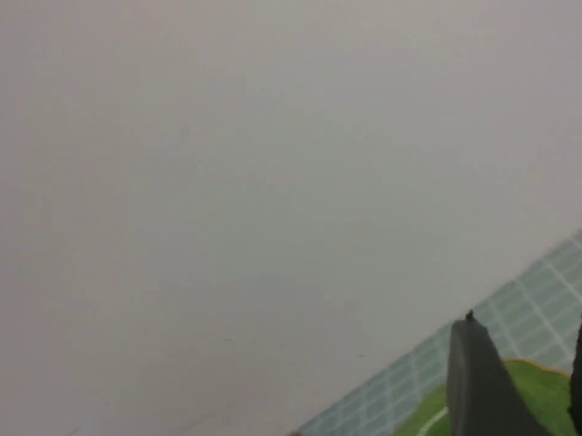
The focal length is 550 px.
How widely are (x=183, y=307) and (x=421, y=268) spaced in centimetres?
27.0

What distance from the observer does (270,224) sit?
0.585 metres

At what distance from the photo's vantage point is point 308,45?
0.520 m

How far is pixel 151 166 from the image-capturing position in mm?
552

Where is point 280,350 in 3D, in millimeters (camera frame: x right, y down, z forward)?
(-12, 156, 644)

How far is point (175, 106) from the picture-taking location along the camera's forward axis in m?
0.532

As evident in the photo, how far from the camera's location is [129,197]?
1.846 feet

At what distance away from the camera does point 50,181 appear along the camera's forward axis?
21.68 inches

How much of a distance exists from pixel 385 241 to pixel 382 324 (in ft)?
0.349

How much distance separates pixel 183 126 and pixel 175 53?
6.8 centimetres

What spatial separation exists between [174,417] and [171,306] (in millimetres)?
154

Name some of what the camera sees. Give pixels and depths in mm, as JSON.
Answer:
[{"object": "plate", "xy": [544, 393], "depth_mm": 519}]

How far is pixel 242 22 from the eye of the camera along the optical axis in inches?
19.97

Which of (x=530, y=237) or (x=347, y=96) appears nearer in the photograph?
(x=347, y=96)

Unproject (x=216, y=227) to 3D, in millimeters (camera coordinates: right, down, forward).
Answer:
(-79, 11, 582)

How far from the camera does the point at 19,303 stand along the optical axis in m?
0.598

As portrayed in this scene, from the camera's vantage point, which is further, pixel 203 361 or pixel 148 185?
pixel 203 361
